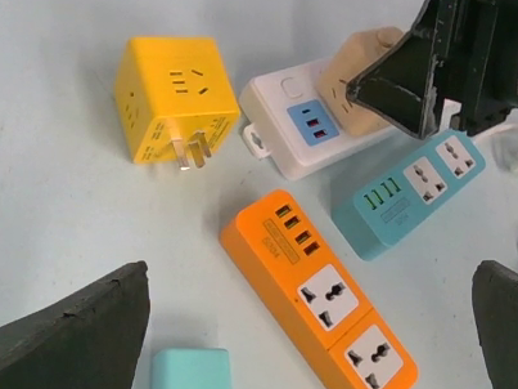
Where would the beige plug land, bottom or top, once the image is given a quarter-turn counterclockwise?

Top

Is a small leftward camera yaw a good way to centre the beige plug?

No

